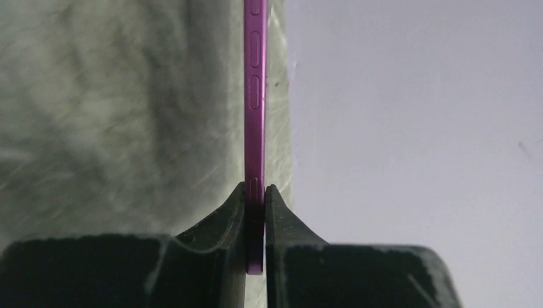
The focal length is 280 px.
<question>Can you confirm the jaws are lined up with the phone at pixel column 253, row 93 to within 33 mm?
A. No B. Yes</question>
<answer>A</answer>
